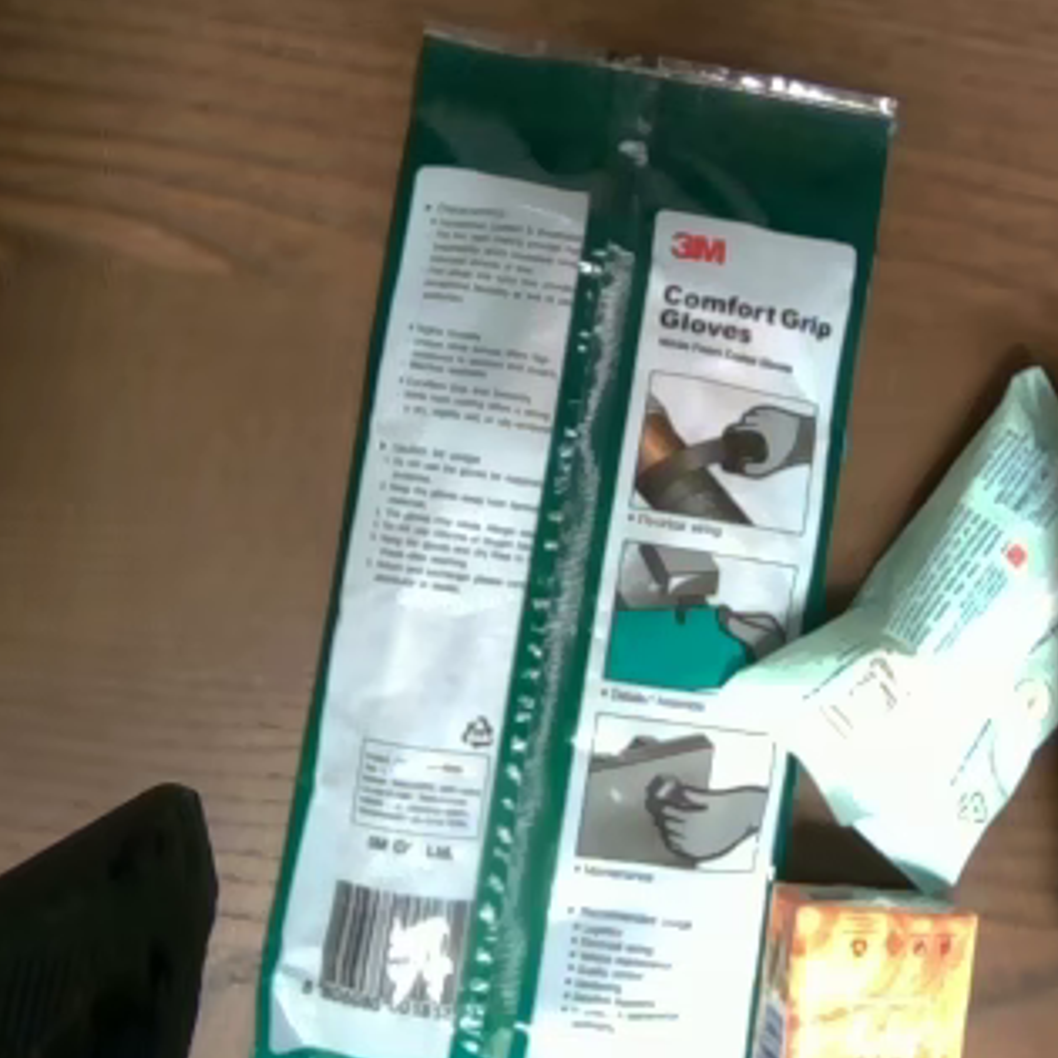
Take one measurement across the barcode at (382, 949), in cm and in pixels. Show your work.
Physical span ≈ 3.3 cm
Opposite edges: (327, 940), (453, 961)
Span in pixels = √((453 - 327)² + (961 - 940)²) = 128 px
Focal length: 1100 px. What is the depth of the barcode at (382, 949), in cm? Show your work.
Depth = focal length × physical span / span in pixels = 1100 × 3.3 / 128 = 28.4 cm
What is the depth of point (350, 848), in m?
0.280
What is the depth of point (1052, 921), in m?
0.312
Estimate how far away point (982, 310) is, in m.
0.324
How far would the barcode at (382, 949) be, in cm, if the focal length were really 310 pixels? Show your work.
Depth = focal length × physical span / span in pixels = 310 × 3.3 / 128 = 8.0 cm
